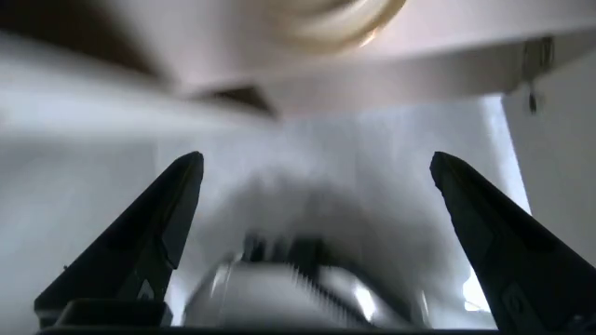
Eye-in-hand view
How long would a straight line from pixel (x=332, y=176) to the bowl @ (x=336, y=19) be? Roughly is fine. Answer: That's roughly 43 cm.
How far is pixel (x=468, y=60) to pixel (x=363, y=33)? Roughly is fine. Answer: About 28 cm.
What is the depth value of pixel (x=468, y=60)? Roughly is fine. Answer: The depth is 45 cm.
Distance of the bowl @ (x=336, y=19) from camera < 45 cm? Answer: yes
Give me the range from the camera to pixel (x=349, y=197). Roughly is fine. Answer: Approximately 66 cm.
